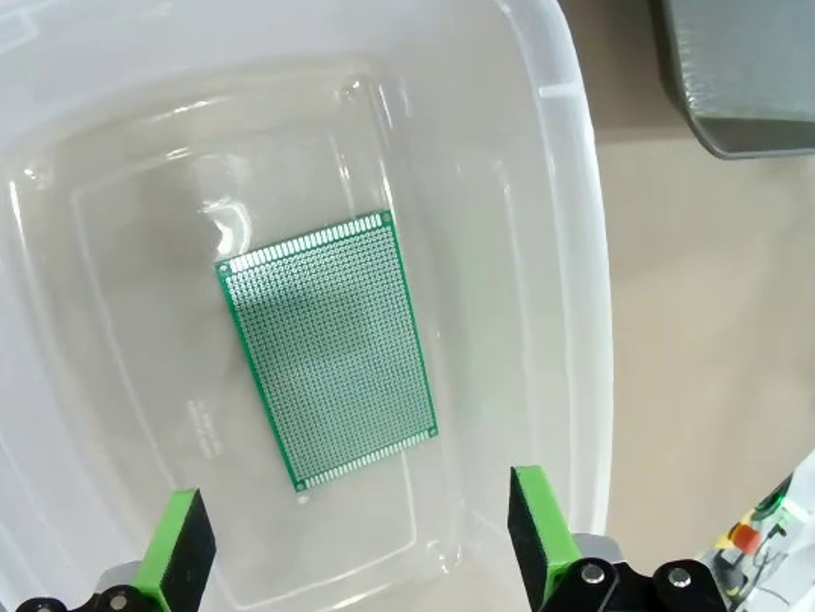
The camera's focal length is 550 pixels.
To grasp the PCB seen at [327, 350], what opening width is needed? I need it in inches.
About 3.1 in.

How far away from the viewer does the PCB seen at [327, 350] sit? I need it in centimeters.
About 25.4 cm.

